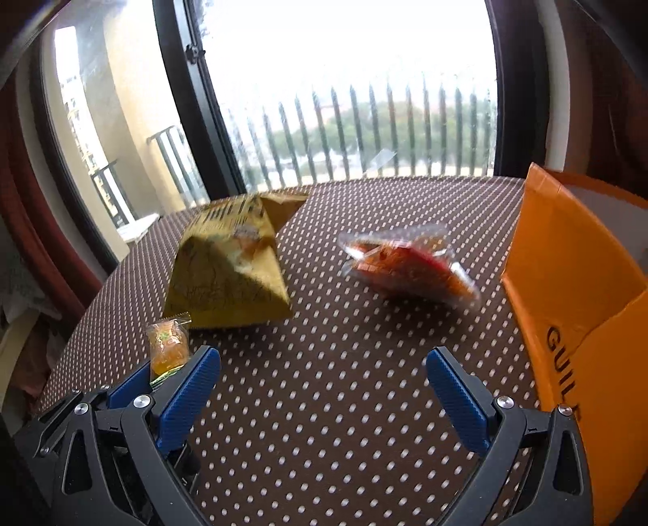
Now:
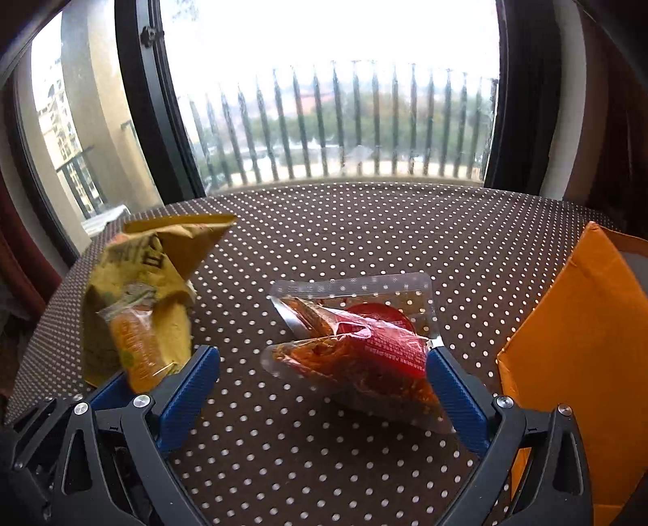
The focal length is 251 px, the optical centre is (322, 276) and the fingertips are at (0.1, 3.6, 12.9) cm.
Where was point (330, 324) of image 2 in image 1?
[386, 243]
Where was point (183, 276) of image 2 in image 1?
[274, 228]
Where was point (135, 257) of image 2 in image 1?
[240, 209]
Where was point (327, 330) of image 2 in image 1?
[385, 246]
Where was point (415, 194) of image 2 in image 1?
[433, 182]
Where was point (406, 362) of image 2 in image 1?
[436, 261]
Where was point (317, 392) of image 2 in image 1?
[379, 298]
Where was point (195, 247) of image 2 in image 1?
[282, 211]
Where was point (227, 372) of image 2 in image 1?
[309, 294]
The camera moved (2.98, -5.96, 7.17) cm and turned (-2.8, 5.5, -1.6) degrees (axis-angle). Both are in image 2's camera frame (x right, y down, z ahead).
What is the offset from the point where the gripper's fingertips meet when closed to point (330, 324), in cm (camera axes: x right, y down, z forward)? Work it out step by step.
In image 1: (386, 243)
Lens distortion: small
Corrected for the turn = (386, 243) rotated by (2.8, -5.5, 1.6) degrees = (362, 233)
Shift in y = 233 - 324 = -91 px
Pixels from centre = 233 - 276 = -43 px
Depth = (focal length * move down - pixels from centre * move ahead) / shift = (251 * (-5.96) - (-43) * 7.17) / (-91) = (-1495.96 - (-308.31)) / (-91) = -1187.65 / (-91) = 13.1 cm
Right of the camera = (x - centre x) * depth / focal length = (330 - 322) * 13.1 / 251 = 0.4 cm
Down from the camera = (y - centre y) * depth / focal length = (324 - 276) * 13.1 / 251 = 2.5 cm
From the fingertips = (right, down, depth) - fingertips = (0.4, 2.5, 13.1) - (0.1, 3.6, 12.9) = (0.3, -1.1, 0.2) cm
Between the fingers? maybe
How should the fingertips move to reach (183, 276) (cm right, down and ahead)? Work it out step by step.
In image 1: (274, 228)
Lens distortion: too large to triangulate
Depth: about 15.5 cm
Right of the camera: about -9.7 cm
Down from the camera: about 0.0 cm
From the fingertips = (right, down, depth) - fingertips = (-9.7, 0.0, 15.5) - (0.1, 3.6, 12.9) = (-9.8, -3.6, 2.6) cm
Between the fingers? no
